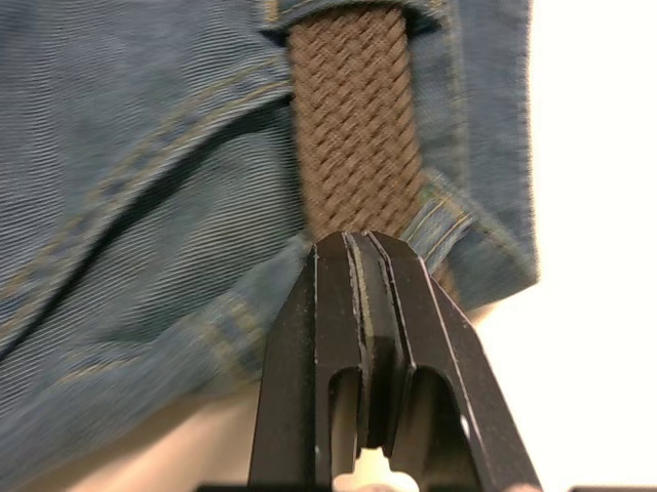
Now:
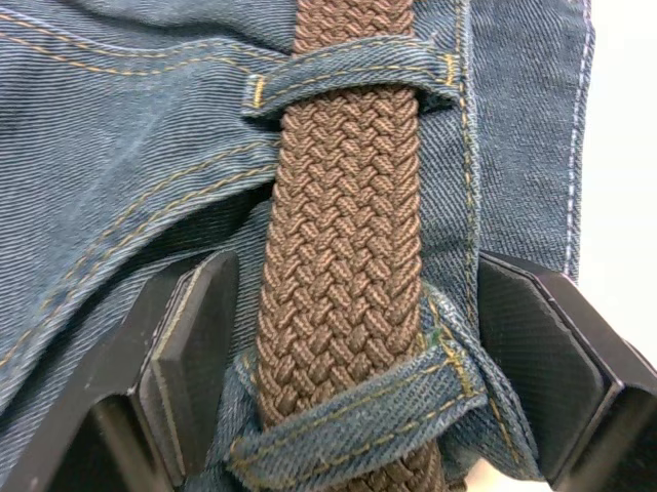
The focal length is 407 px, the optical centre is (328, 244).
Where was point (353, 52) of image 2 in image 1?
out of view
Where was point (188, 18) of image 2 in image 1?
out of view
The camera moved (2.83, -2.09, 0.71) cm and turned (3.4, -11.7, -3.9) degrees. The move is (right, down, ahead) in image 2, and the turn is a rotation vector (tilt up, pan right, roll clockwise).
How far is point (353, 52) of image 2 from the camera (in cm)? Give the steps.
Match in image 1: out of view, so can't triangulate
Depth by eye ≈ 9.2 cm
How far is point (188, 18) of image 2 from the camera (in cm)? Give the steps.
Match in image 1: out of view, so can't triangulate
Depth by eye ≈ 11.2 cm
